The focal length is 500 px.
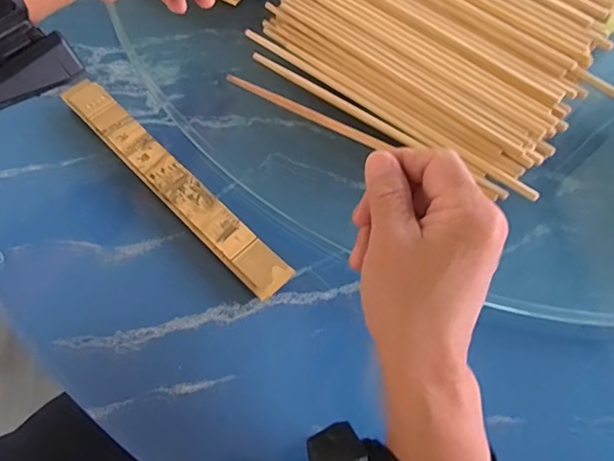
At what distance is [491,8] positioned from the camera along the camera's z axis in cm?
48.1

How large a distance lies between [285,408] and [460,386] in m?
0.147

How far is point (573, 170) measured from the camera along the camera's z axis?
51.1 centimetres

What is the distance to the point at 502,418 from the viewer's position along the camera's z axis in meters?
0.391

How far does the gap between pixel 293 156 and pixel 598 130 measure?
1.066ft

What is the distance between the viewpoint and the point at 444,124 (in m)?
0.455

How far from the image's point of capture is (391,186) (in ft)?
0.941

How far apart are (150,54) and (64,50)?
0.174m

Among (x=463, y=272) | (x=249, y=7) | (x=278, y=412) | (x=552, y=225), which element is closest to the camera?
(x=463, y=272)

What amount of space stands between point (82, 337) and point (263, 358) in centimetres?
14.2

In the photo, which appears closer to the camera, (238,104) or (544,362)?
(544,362)

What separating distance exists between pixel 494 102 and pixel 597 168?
0.148 m

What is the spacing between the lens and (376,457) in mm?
284

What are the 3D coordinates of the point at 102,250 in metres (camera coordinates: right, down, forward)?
(-0.172, 0.017, 0.403)

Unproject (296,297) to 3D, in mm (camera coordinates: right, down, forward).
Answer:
(-9, 55, 409)

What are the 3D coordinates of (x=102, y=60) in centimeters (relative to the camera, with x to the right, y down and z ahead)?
(-20.7, -17.2, 48.7)

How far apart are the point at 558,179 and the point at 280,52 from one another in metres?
0.294

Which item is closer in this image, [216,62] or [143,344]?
[143,344]

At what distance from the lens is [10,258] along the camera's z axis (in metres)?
0.390

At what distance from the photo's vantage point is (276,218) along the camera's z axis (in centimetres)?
43.9

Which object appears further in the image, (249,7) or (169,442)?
(249,7)

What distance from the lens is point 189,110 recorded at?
1.543ft

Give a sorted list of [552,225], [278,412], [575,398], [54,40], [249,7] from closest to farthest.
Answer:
[54,40]
[278,412]
[575,398]
[552,225]
[249,7]
